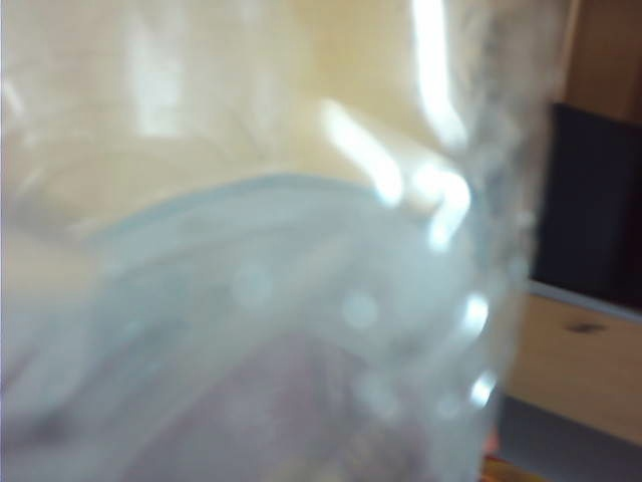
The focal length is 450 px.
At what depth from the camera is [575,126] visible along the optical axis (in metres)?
1.04

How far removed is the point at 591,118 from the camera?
1050 mm

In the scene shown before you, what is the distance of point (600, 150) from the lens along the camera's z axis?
1015 millimetres

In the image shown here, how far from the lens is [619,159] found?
1.00m

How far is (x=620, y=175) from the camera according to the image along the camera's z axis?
99.3cm

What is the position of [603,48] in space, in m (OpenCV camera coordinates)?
(0.776, -0.535, 1.281)

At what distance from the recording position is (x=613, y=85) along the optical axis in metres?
1.31

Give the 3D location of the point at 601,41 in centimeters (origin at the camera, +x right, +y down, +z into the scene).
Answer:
(76.6, -55.2, 127.5)

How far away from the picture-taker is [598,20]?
125.4 centimetres

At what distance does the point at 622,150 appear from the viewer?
1.01 meters

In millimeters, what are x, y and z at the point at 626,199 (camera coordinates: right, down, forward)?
(640, -86, 979)

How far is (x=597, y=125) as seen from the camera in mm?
1042
